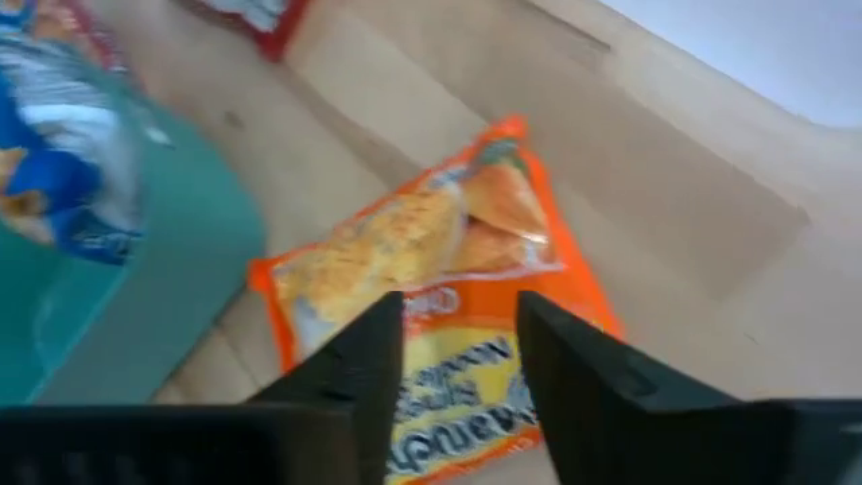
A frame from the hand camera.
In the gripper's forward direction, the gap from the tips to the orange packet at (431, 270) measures 2.3 inches.
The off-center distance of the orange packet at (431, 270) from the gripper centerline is 0.4 inches left.
